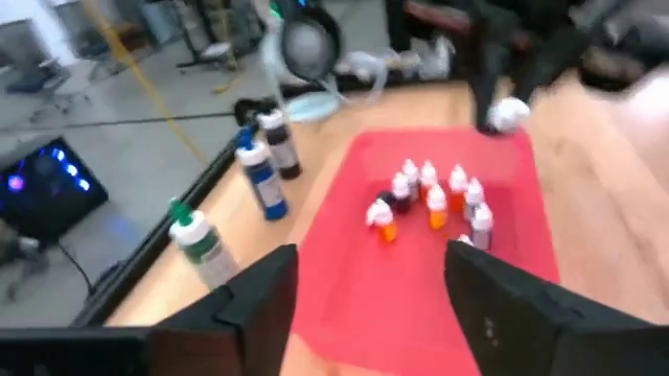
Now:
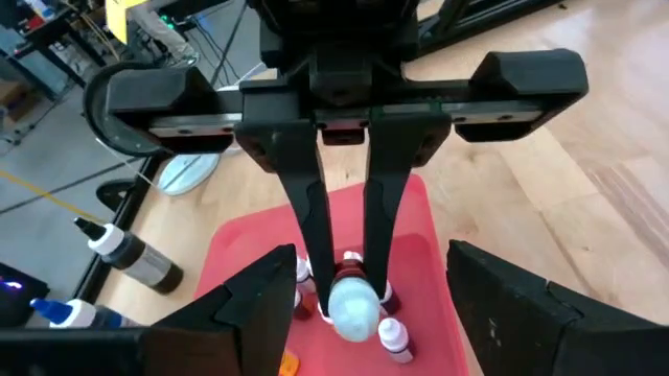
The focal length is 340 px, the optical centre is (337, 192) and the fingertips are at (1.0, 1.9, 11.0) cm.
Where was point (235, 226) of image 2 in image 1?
[372, 136]
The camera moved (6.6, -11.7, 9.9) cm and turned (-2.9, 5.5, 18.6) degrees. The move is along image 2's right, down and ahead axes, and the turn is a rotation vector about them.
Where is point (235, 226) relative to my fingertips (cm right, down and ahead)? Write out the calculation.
Match in image 1: (372, 136)
Lens distortion: small
Corrected for the turn = (372, 136) rotated by (2.9, -5.5, -18.6) degrees = (317, 116)
Disparity in y = 116 - 226 = -110 px
Pixels from centre = 116 - 192 = -76 px
Depth = (focal length · move down - pixels from centre · move ahead) / disparity = (340 · (-11.7) - (-76) · 9.9) / (-110) = (-3978 - (-752.4)) / (-110) = -3225.6 / (-110) = 29.3 cm
Right of the camera = (x - centre x) · depth / focal length = (235 - 337) · 29.3 / 340 = -8.8 cm
Down from the camera = (y - centre y) · depth / focal length = (226 - 192) · 29.3 / 340 = 2.9 cm
Offset = (right, down, depth) - fingertips = (-8.8, 2.9, 29.3) - (1.0, 1.9, 11.0) = (-9.8, 1.0, 18.3) cm
Is that point where the fingertips would close? no
